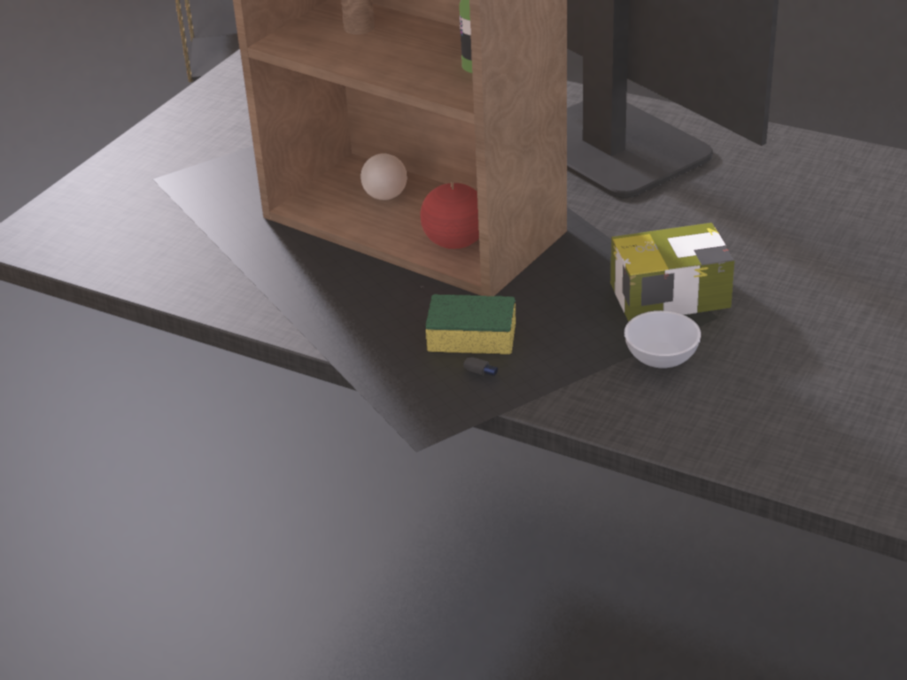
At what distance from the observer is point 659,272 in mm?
1687

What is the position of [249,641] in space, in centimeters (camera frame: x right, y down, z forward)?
(-29.0, 42.8, 220.7)

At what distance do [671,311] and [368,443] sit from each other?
0.93 m

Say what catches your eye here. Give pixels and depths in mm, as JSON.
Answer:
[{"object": "ball", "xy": [383, 176], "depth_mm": 1890}, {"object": "box", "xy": [672, 271], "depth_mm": 1689}]

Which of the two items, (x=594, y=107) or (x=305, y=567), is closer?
(x=594, y=107)

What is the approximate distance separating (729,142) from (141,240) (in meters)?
0.76

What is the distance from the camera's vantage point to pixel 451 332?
1.67 meters

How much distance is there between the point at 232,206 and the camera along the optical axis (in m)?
1.96

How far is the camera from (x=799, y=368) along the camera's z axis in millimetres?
1643

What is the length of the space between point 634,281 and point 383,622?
0.77 meters

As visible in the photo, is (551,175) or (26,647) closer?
(551,175)

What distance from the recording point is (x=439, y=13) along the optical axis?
5.948 feet

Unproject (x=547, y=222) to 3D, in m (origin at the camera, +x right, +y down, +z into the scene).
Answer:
(0.111, -0.138, 1.827)

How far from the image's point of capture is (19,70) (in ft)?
12.12

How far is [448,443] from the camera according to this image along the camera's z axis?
8.314 feet

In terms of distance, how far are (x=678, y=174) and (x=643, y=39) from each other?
0.593ft

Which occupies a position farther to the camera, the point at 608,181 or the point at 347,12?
the point at 608,181

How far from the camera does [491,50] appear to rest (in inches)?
63.00
